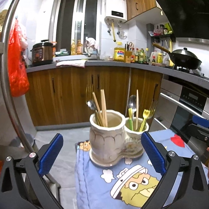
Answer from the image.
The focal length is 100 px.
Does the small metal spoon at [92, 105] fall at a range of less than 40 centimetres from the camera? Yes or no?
yes

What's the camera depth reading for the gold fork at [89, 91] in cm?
102.0 centimetres, roughly.

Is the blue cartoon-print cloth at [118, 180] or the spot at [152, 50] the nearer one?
The closer one is the blue cartoon-print cloth at [118, 180].

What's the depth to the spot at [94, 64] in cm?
The spot at [94, 64] sits about 90.8 centimetres away.

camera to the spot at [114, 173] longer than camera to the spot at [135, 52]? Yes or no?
no

